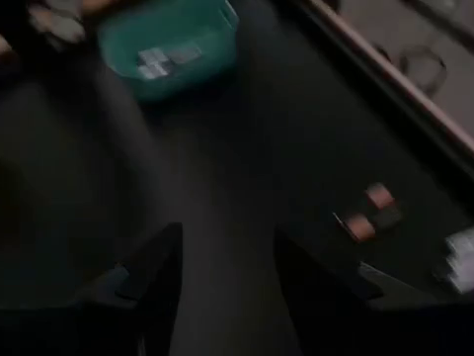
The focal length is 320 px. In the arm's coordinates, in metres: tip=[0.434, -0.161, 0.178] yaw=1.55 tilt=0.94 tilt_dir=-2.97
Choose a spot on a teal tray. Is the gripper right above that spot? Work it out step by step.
Teal tray: at (168, 25)
Spot straight below the gripper: (266, 317)
Gap right in the image ≈ -0.084 m
Gap up in the image ≈ 0.356 m
Image right, in the arm's axes = (cos(yaw), sin(yaw)) = (cos(1.55), sin(1.55)) = (0.021, 1.000)
Image up, in the arm's axes = (-sin(yaw), cos(yaw)) = (-1.000, 0.021)
Move = gap right × image right + gap up × image up = -0.084 × (0.021, 1.000) + 0.356 × (-1.000, 0.021) = (-0.358, -0.077) m
Target = tip + move = (0.434, -0.161) + (-0.358, -0.077) = (0.076, -0.238) m
Length of the move = √((-0.358)² + (-0.077)²) = 0.366 m
Lined up (within 0.02 m)? 0.366 ≥ 0.02, so no
